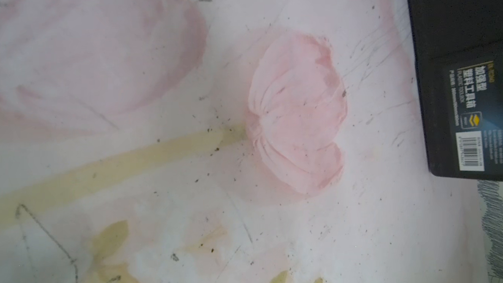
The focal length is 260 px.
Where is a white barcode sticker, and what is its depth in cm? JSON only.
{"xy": [469, 140], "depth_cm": 26.3}
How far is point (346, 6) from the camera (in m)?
0.21
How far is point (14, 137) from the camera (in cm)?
9.7
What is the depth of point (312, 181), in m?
0.19
